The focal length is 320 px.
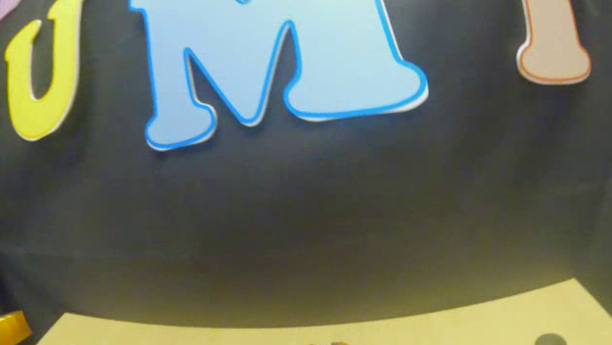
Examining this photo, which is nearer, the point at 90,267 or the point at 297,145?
the point at 297,145

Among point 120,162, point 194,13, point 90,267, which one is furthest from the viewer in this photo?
point 90,267

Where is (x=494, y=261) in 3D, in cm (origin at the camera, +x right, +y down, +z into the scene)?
(28.9, 14.6, 39.9)

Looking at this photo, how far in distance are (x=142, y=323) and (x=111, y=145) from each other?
0.410 m

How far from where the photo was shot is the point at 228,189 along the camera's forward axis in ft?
1.276

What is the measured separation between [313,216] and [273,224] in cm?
5.5

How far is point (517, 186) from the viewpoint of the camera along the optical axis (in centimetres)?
36.0

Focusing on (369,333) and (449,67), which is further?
(369,333)

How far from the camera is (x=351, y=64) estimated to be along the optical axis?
0.985ft

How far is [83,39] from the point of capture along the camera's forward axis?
33.7 centimetres

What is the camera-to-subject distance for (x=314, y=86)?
31.8 centimetres

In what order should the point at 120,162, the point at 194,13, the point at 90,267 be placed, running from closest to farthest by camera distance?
the point at 194,13 < the point at 120,162 < the point at 90,267

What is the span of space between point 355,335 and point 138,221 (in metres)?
0.389

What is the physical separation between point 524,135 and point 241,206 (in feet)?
1.263

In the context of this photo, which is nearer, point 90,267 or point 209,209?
point 209,209

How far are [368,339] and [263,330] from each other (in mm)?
177

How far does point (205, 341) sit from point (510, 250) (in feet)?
1.742

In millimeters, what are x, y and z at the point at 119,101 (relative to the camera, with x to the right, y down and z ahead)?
(-251, -117, 365)

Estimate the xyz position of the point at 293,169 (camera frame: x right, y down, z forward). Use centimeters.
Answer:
(-1.5, -0.5, 36.7)

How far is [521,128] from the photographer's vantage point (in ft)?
1.092

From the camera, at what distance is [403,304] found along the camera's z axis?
43.1cm

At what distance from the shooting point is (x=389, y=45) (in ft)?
0.951

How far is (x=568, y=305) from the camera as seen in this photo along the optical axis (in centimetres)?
33.0
